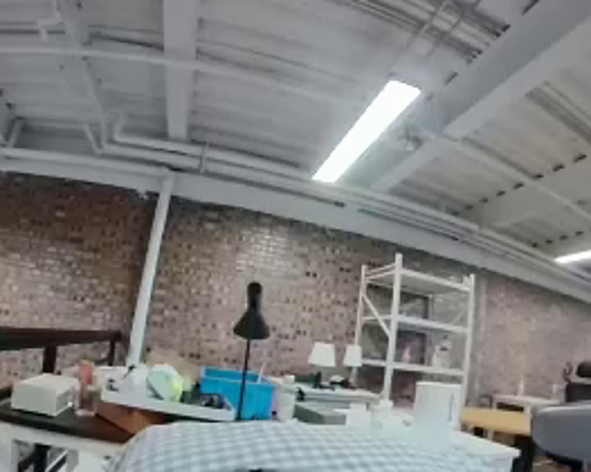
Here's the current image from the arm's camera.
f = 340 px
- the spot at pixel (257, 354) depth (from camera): 3.06 m.
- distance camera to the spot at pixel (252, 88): 2.69 m.
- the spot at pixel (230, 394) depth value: 1.17 m.
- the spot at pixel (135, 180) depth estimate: 3.17 m.
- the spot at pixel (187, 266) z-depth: 3.11 m.
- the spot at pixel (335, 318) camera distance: 3.41 m.
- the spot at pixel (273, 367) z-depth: 3.06 m.
